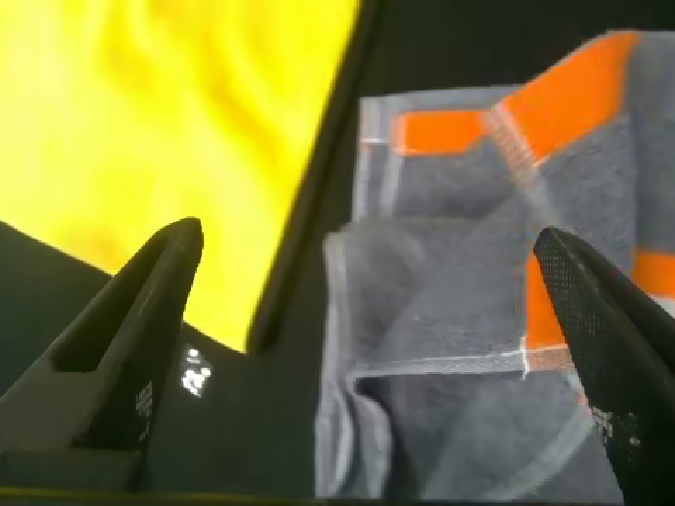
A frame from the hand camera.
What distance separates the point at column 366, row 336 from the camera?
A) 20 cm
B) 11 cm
A
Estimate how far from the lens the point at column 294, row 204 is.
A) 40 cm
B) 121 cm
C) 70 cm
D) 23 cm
D
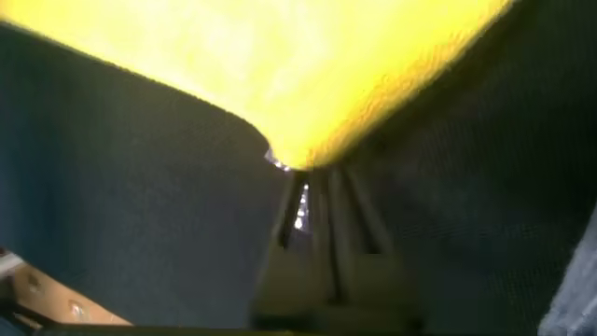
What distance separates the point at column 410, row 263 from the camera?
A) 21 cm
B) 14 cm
B
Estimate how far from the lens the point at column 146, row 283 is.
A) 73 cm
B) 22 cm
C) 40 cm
B
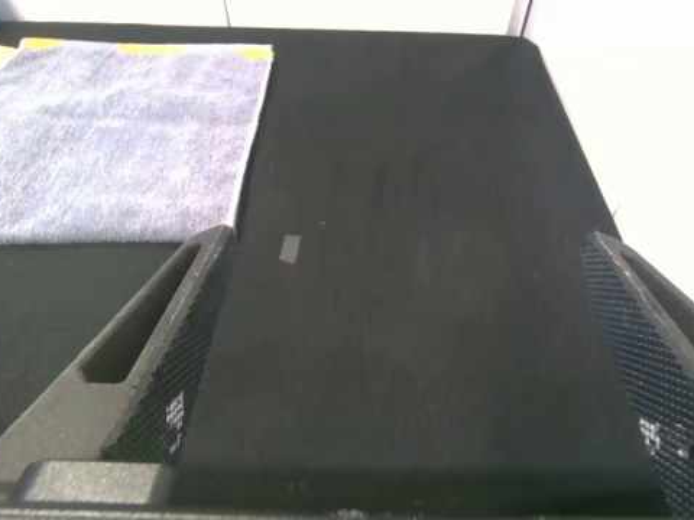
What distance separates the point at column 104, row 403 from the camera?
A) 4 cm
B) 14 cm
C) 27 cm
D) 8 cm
D
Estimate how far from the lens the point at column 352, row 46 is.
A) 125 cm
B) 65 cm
B
